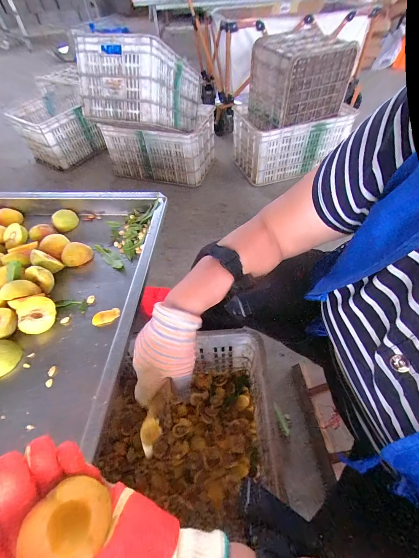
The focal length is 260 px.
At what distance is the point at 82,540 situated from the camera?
0.202 meters

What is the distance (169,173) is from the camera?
1411 millimetres

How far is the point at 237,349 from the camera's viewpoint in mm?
637

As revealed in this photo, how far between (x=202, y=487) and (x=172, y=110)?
1.348 m

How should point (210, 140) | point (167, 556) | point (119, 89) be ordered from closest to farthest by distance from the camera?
point (167, 556) < point (119, 89) < point (210, 140)

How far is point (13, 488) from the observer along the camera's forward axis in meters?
0.196

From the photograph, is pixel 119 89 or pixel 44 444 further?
pixel 119 89

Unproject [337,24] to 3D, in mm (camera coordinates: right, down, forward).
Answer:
(710, -1409, 1451)

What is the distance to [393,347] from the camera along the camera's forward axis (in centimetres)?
24.1

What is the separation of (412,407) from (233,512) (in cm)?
50.2

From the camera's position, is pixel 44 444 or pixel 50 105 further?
pixel 50 105

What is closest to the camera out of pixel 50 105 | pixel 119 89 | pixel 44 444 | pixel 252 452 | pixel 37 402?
pixel 44 444

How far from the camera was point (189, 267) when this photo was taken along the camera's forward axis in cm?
113.6

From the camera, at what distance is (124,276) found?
53.3 cm

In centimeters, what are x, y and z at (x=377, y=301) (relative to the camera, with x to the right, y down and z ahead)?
(16.1, 2.1, 25.2)

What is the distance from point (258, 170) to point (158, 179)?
22.54 inches

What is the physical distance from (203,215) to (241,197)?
260 mm

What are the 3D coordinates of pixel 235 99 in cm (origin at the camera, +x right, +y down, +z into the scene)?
(16.6, -113.9, 165.8)

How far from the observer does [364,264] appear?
25.7 centimetres

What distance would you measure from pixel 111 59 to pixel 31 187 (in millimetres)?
1027

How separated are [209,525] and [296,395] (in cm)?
36.8

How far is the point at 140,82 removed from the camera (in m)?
0.985

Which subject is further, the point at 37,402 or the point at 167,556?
the point at 37,402
